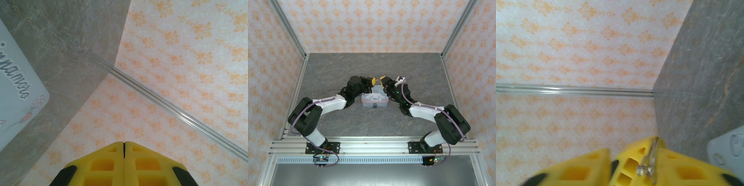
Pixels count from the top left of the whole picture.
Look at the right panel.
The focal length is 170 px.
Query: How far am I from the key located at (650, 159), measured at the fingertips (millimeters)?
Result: 39
